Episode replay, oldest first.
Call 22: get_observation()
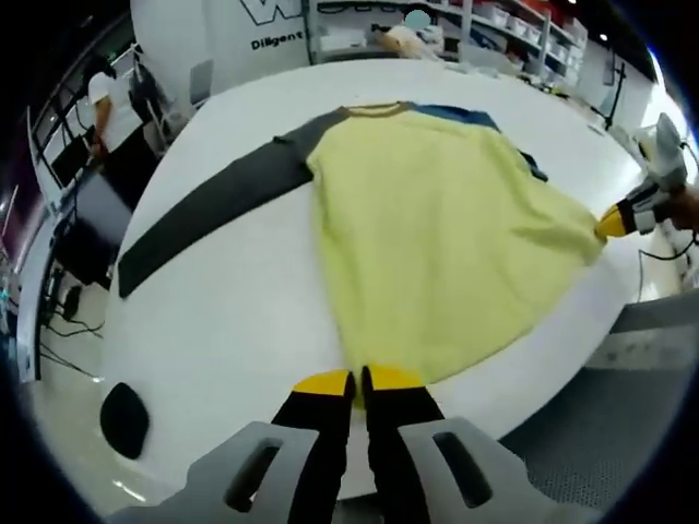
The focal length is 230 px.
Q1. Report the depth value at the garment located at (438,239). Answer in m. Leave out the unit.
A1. 0.193

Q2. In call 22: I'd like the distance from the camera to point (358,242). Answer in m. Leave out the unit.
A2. 0.182

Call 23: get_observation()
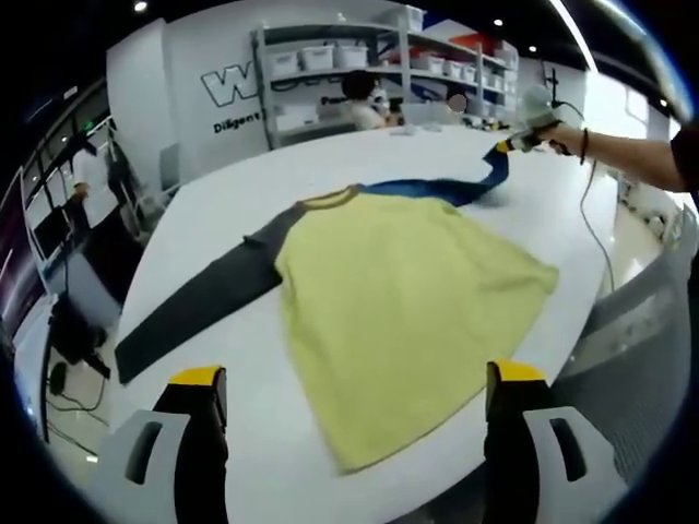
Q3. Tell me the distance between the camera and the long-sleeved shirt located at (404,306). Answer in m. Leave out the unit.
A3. 0.251

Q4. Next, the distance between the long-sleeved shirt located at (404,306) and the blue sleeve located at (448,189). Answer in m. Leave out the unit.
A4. 0.315

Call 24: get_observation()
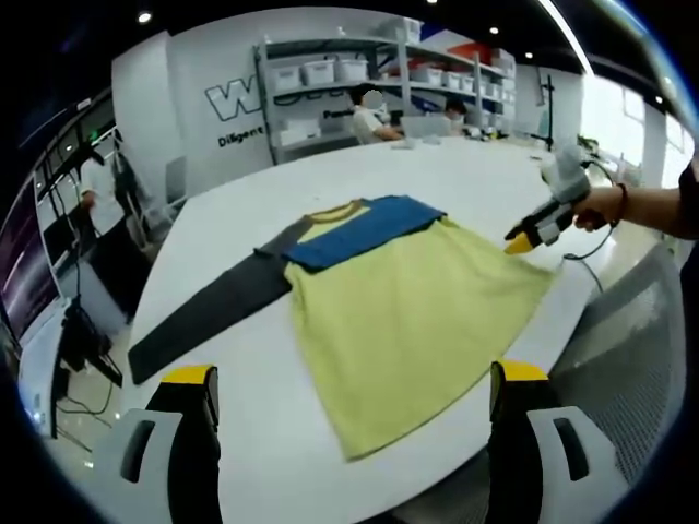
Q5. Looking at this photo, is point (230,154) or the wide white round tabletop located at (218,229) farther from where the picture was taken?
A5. point (230,154)

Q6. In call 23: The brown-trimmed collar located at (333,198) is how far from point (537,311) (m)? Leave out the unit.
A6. 0.407

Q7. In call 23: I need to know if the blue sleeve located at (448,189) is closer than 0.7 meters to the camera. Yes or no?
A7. Yes.

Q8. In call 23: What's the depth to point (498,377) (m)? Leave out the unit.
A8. 0.075

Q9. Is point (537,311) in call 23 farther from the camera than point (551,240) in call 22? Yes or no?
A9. Yes.

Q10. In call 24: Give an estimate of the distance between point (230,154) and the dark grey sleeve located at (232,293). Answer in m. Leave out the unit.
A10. 2.459

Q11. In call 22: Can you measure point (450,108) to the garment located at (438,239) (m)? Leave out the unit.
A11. 0.349

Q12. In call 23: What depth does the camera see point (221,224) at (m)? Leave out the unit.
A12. 0.446

